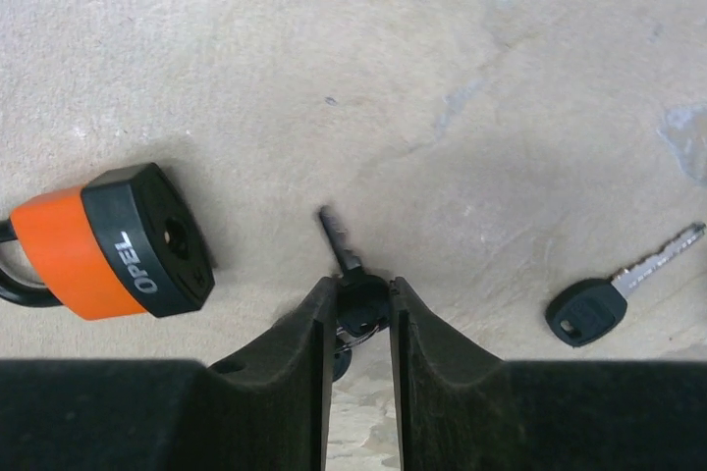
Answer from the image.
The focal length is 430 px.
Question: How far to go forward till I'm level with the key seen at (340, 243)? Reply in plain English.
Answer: The forward distance from the fingertips along the approach axis to the key seen at (340, 243) is 0.9 centimeters.

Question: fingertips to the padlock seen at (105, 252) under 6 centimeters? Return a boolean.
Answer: False

